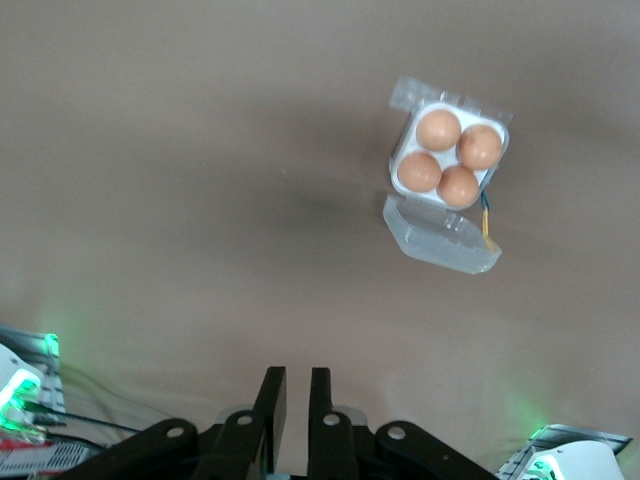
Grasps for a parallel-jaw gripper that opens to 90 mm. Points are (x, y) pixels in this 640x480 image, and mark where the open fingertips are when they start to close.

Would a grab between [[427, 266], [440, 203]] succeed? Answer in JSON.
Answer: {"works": true}

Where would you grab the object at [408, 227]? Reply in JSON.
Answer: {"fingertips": [[430, 269], [475, 211]]}

